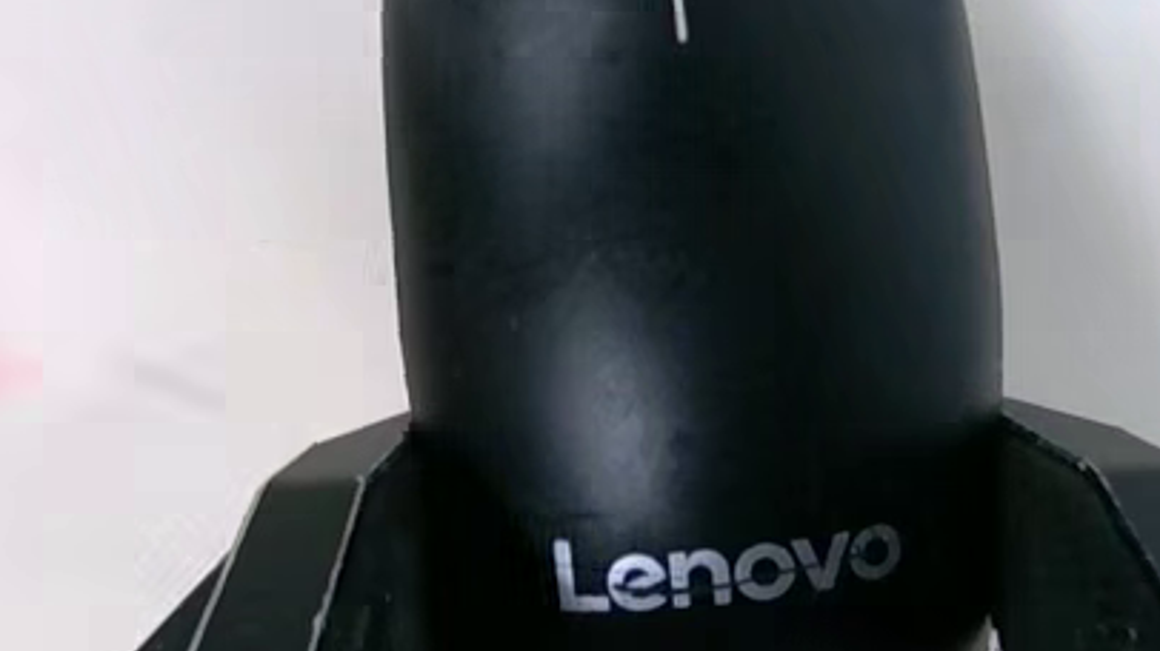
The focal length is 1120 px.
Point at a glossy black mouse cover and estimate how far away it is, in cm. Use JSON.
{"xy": [695, 255], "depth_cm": 8.3}
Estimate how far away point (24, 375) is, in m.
0.166
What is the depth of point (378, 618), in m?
0.074
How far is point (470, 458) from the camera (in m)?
0.087
